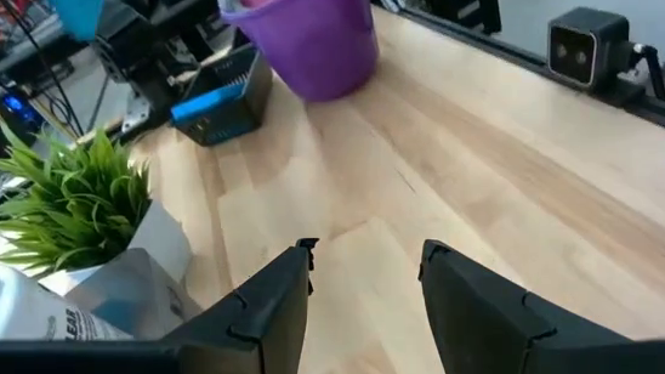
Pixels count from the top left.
I want to know how far the table near <364, 283> is from the camera. Give it in m. Just the number.
Answer: 0.270
camera to the surface at <444, 57> longer than camera to the surface at <627, 215>?
Answer: Yes
What's the range from the camera to the surface at <437, 294> in m? Just the number.
Answer: 0.092
